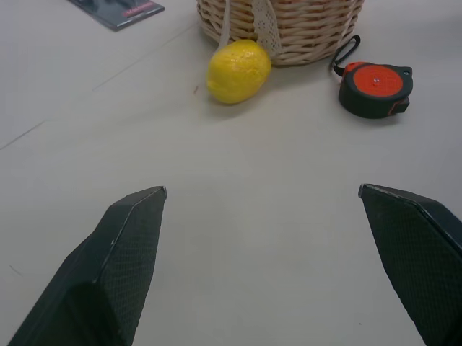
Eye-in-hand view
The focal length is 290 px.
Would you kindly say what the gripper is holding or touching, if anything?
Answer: Nothing; it is empty.
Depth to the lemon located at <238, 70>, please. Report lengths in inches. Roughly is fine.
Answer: 10 inches
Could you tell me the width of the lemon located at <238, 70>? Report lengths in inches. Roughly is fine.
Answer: 3 inches
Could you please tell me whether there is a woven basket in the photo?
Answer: Yes, there is.
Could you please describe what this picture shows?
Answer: Two dark gripper fingers are open over a pale surface, with a yellow lemon, a red and black tape measure, part of a woven basket and the edge of a dark flat object near the top.
